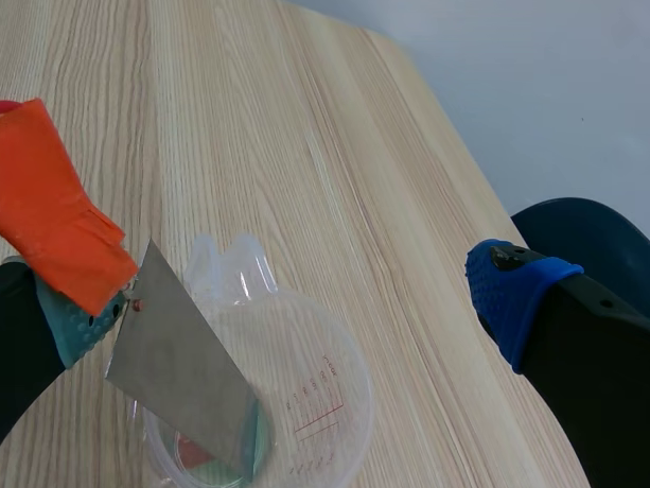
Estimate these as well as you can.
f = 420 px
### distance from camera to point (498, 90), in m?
Around 0.677m.

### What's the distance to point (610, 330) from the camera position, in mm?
Around 68mm.

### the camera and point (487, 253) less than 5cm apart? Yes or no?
No.

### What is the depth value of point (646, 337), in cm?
Around 6.2cm.

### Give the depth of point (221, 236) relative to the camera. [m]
Around 0.306m.

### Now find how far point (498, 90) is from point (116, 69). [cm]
Around 57.4cm.

